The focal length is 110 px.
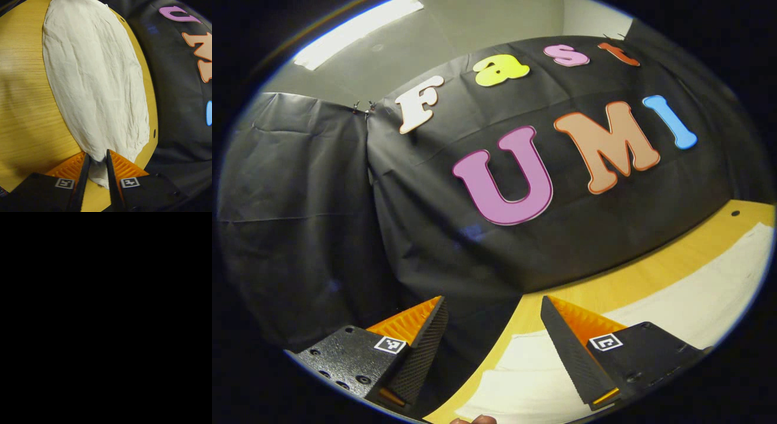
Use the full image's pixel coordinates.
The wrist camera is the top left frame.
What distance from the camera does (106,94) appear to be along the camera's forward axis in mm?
158

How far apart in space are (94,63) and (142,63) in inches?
18.51

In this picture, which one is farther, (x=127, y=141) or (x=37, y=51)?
(x=127, y=141)

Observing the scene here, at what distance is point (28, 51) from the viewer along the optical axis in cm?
7.7

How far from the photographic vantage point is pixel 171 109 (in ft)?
1.928

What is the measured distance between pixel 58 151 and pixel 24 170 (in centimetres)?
5.0

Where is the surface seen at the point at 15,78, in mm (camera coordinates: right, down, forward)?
(-86, -31, 69)

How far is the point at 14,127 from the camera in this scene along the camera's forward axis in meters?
0.066

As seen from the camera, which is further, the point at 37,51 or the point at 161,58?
the point at 161,58

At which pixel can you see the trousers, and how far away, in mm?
(92, 72), 137 mm

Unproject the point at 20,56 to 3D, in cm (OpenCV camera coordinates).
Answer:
(-8.9, -6.1, 7.1)

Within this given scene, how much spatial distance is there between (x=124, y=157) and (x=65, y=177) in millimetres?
76

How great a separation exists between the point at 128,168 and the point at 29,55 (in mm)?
174

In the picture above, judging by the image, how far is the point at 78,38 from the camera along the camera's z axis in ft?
0.383

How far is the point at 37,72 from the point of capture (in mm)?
90

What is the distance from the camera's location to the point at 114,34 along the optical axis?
19.4cm

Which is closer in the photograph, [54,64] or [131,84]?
[54,64]

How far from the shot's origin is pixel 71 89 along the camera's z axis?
0.368 ft
